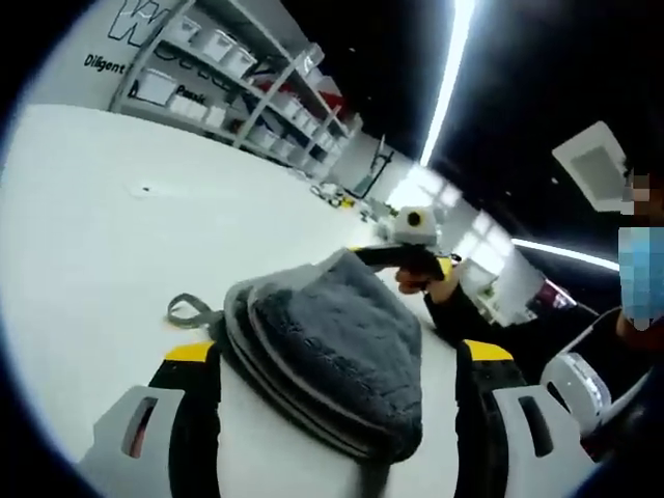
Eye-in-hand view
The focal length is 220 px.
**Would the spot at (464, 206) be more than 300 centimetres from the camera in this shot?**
yep

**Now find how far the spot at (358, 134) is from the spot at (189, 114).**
480 centimetres

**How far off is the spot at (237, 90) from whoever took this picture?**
213 centimetres

